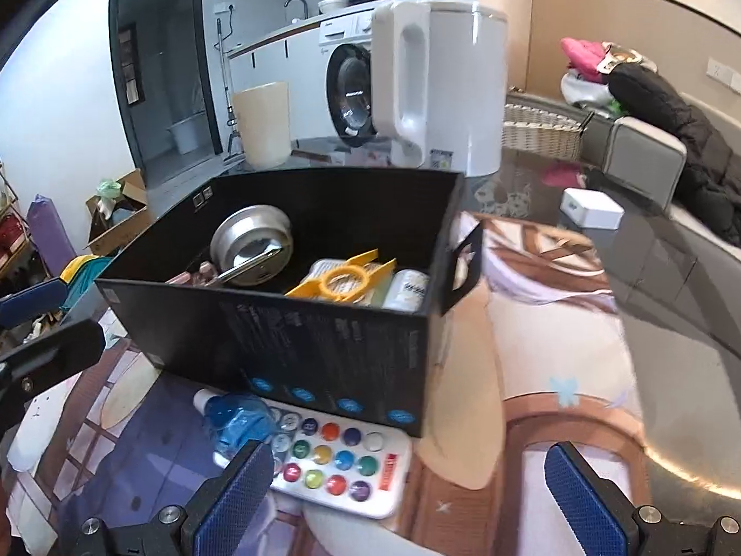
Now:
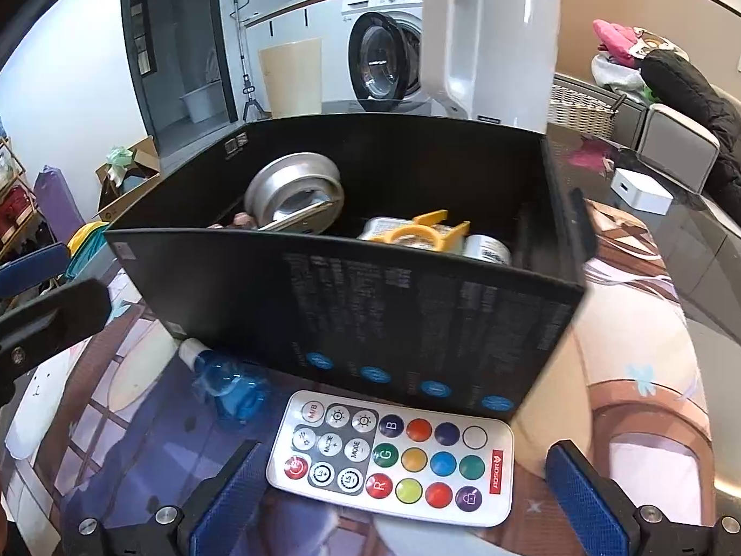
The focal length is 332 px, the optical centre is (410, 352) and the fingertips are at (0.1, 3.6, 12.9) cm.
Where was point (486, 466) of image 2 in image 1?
[380, 466]
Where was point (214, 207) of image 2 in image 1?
[185, 255]
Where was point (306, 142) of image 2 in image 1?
[261, 195]
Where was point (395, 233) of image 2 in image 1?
[330, 274]
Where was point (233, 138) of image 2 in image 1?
[200, 192]
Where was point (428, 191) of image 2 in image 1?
[363, 234]
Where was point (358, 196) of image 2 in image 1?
[306, 241]
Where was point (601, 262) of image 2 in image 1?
[532, 283]
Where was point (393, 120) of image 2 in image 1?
[333, 173]
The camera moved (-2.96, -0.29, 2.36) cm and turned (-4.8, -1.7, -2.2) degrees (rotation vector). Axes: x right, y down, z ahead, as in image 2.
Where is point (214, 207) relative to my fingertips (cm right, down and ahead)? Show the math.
In image 1: (185, 255)
Lens distortion: too large to triangulate
Depth: about 14.7 cm
Right of the camera: about -10.8 cm
Down from the camera: about -8.0 cm
Offset = (right, down, depth) - fingertips = (-10.8, -8.0, 14.7) - (0.1, 3.6, 12.9) = (-10.9, -11.6, 1.8) cm
Would closing now pinch that exact spot? no
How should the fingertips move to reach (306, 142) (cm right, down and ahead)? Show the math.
In image 1: (261, 195)
Lens distortion: too large to triangulate
Depth: about 15.6 cm
Right of the camera: about -6.0 cm
Down from the camera: about -12.1 cm
Offset = (right, down, depth) - fingertips = (-6.0, -12.1, 15.6) - (0.1, 3.6, 12.9) = (-6.1, -15.7, 2.7) cm
Would closing now pinch that exact spot? no
